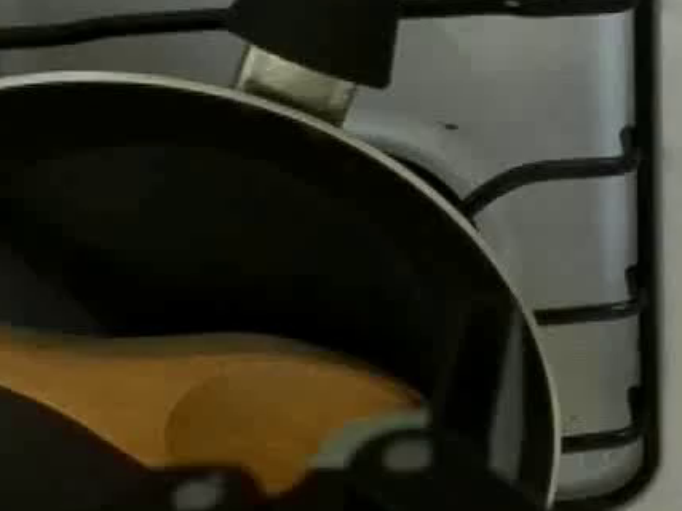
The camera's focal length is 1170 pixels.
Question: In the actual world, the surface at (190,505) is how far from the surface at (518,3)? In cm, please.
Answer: 32.1

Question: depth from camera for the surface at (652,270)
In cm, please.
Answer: 43.9

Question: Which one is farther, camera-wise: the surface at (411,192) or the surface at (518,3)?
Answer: surface at (518,3)

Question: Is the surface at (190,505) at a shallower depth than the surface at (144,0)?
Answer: Yes.

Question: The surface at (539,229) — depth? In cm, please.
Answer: 44.6

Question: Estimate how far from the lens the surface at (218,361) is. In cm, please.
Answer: 40.5

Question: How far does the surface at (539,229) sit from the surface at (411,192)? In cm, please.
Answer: 11.0

